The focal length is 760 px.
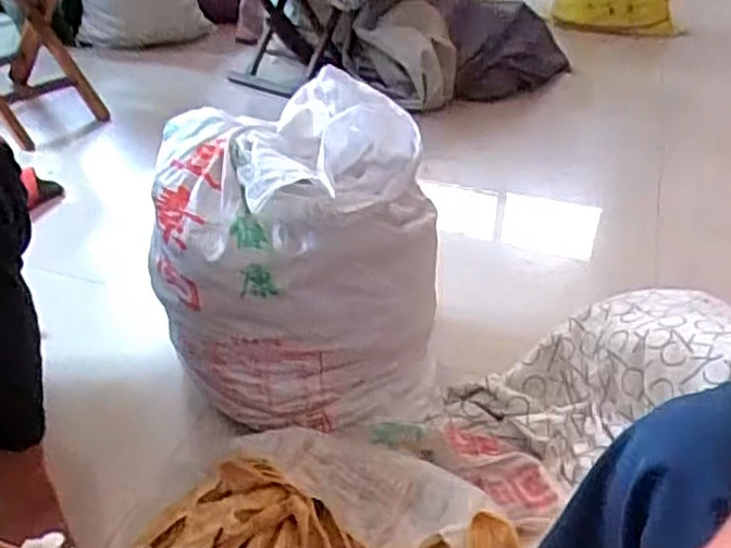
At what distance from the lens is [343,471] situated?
31.80 inches

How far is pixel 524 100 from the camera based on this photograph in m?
2.250

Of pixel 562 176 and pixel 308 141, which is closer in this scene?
pixel 308 141

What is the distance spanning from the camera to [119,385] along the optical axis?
1.173 meters

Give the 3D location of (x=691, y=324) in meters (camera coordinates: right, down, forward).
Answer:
(0.380, 0.059, 0.890)

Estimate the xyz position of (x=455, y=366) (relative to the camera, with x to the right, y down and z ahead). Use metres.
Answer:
(0.137, 0.142, 1.165)

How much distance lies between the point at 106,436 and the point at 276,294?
0.528 metres

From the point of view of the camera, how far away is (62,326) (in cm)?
121.5

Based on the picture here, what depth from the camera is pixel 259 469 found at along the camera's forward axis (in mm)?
828

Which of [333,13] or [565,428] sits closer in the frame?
[565,428]

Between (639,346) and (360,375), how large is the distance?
13.10 inches

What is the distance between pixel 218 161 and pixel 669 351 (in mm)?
550

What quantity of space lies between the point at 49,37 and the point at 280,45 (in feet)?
2.146

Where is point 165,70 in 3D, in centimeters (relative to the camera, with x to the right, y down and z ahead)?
(-63.4, -64.8, 242.3)

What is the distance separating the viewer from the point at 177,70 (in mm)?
2417

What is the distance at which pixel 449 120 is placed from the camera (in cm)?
217.0

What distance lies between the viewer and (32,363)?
76.3 cm

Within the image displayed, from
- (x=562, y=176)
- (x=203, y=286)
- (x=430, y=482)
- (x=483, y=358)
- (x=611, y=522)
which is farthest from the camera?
(x=562, y=176)

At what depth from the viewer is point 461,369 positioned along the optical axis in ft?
3.833

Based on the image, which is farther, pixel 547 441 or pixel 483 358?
pixel 483 358

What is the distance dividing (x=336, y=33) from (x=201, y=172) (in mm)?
1389

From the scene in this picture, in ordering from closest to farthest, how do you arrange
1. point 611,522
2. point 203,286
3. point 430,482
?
point 611,522 → point 430,482 → point 203,286

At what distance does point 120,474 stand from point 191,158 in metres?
0.583
